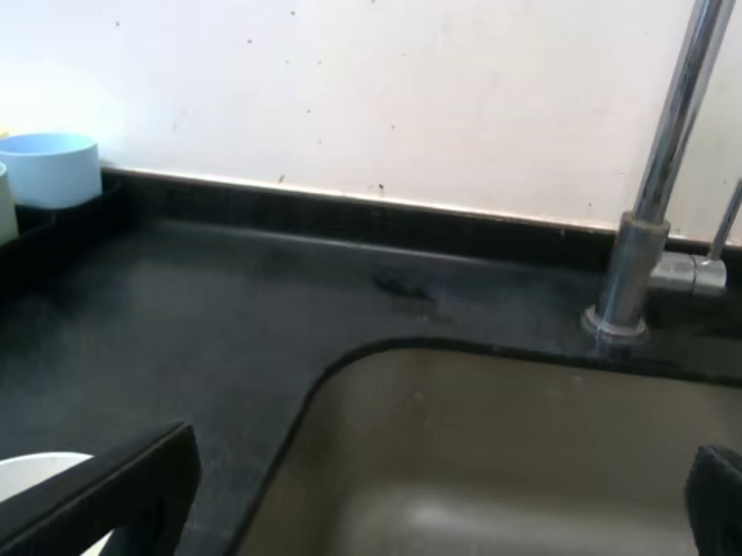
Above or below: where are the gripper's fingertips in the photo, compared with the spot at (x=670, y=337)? below
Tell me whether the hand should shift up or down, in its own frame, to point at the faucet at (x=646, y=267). down
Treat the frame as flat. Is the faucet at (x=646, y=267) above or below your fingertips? above
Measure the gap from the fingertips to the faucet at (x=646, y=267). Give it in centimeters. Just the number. 33.4
